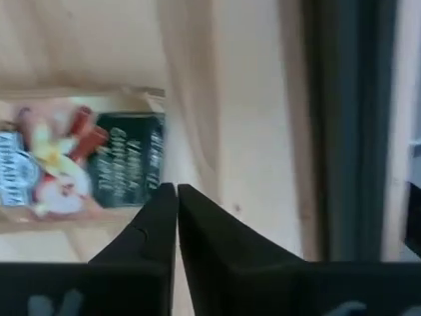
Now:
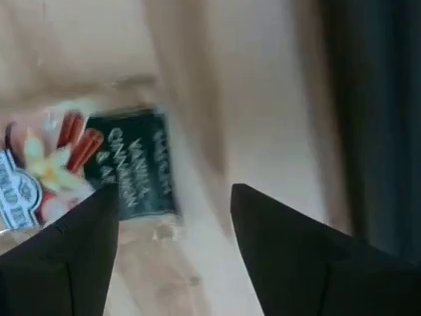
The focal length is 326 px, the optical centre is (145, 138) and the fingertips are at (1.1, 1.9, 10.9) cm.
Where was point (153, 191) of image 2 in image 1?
[140, 186]
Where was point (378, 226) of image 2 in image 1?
[340, 221]
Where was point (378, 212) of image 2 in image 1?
[340, 210]
